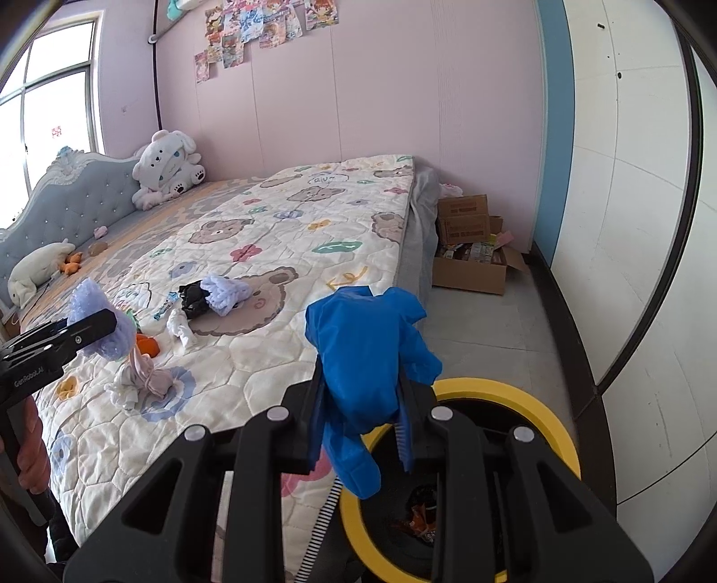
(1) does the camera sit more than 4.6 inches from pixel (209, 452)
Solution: no
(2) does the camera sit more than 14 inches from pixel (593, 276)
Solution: yes
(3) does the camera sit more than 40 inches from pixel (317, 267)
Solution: no
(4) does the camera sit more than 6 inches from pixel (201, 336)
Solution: yes
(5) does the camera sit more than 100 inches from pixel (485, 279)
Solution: no
